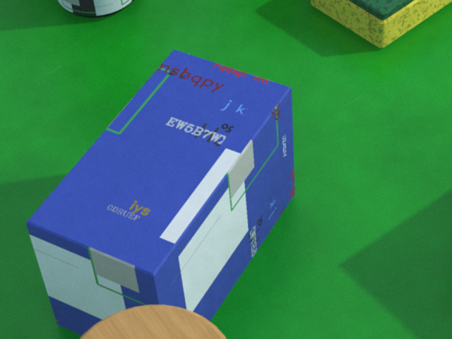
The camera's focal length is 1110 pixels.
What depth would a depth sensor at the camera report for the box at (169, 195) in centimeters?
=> 48.6 centimeters
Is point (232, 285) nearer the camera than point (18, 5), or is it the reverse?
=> point (232, 285)
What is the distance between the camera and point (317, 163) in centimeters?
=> 60.1 centimeters
